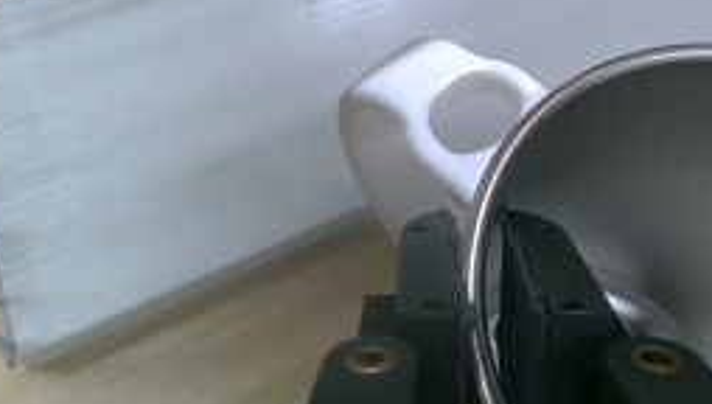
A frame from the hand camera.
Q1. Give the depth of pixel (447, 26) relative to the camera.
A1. 245 mm

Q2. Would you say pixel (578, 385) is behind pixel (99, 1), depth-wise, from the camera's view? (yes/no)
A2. no

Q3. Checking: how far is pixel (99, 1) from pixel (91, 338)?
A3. 139 mm

